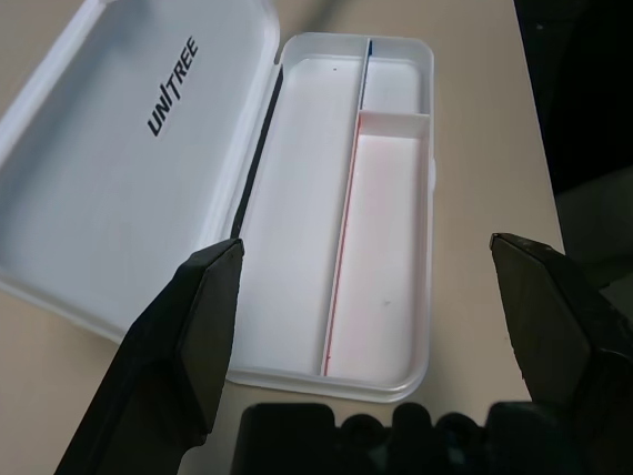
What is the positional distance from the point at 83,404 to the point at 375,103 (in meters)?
0.191

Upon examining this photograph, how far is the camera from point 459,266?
18.5 cm

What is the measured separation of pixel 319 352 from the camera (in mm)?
164

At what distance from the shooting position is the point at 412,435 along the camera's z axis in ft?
0.198

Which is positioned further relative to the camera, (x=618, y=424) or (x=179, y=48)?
(x=179, y=48)

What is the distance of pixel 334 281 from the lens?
176 millimetres

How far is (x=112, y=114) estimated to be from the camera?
145 millimetres

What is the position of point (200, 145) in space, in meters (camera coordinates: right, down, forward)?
(-0.049, -0.038, 0.186)

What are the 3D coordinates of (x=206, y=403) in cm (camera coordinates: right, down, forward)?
(-2.3, 3.4, 9.1)

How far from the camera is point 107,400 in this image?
0.072 m

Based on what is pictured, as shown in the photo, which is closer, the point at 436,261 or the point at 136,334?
the point at 136,334

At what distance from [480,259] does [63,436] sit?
0.171m

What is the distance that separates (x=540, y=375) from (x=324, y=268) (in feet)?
0.332

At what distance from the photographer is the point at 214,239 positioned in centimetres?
18.3

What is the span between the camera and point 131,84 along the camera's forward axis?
0.503 ft

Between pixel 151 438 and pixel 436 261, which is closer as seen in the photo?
pixel 151 438

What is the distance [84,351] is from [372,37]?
21.8 cm

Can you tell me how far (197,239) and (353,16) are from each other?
195 mm

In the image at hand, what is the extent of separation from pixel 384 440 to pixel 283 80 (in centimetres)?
21.7

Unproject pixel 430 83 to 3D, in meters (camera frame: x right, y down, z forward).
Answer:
(0.064, -0.086, 0.244)

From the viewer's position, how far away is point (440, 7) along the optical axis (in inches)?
11.49

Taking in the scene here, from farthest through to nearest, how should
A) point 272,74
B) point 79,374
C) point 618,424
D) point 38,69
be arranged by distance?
point 272,74
point 79,374
point 38,69
point 618,424

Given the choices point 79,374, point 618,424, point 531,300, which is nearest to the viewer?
point 618,424
